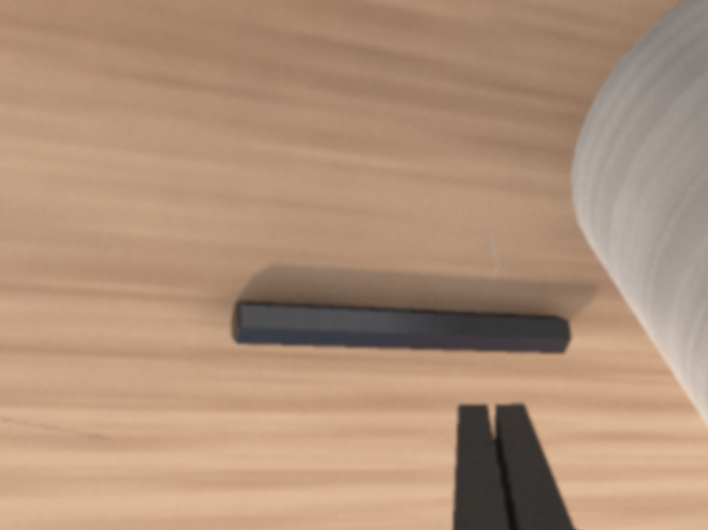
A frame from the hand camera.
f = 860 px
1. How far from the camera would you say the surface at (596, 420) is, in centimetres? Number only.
23
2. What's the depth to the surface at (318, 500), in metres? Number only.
0.23
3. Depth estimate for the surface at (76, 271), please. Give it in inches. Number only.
7
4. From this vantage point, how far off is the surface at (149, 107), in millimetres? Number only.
150
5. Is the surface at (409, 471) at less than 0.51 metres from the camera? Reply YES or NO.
YES
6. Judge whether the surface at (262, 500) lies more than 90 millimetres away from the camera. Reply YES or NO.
YES
